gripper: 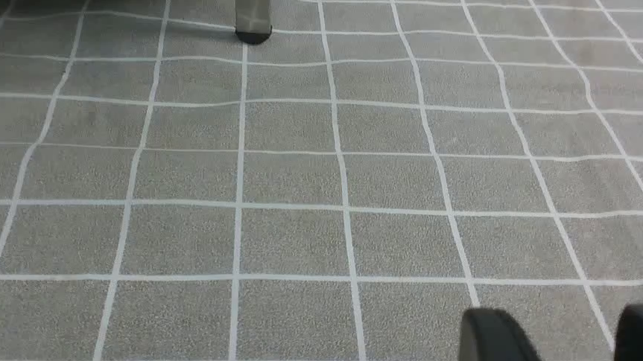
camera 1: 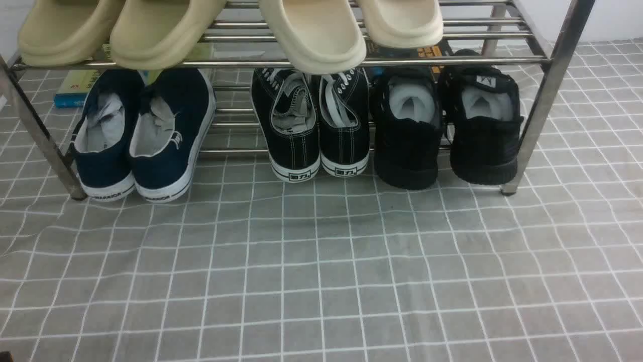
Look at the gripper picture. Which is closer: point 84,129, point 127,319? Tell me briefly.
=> Should be point 127,319.
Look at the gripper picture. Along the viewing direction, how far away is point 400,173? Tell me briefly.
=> Depth: 319 mm.
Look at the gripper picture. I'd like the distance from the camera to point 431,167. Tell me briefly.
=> Approximately 323 mm.
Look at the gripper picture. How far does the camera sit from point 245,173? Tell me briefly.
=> The depth is 313 mm.
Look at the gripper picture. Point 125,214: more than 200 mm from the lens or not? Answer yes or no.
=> yes
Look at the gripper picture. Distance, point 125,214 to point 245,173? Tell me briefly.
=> My estimate is 58 mm.
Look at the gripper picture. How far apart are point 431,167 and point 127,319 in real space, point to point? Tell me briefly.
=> Around 156 mm, point to point.
